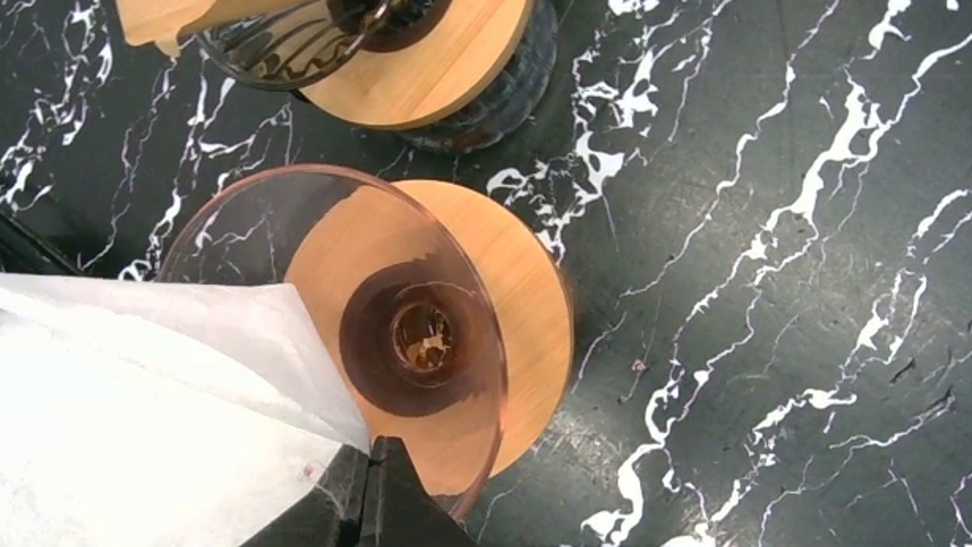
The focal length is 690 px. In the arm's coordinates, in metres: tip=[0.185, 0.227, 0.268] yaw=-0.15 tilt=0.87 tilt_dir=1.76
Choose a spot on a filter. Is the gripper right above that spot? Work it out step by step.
Filter: pixel (100, 429)
Where the gripper would land: (486, 403)
Gap right in the picture ≈ -0.058 m
Gap up in the picture ≈ 0.004 m
Picture right, in the arm's axes = (cos(yaw), sin(yaw)) = (cos(-0.15), sin(-0.15)) = (0.989, -0.149)
Picture up, in the arm's axes = (-sin(yaw), cos(yaw)) = (0.149, 0.989)
Move = gap right × picture right + gap up × picture up = -0.058 × (0.989, -0.149) + 0.004 × (0.149, 0.989) = (-0.057, 0.013) m
Goal = tip + move = (0.185, 0.227) + (-0.057, 0.013) = (0.128, 0.240) m
Distance to move = √((-0.057)² + 0.013²) = 0.058 m
Lined up (within 0.02 m)? 0.058 ≥ 0.02, so no
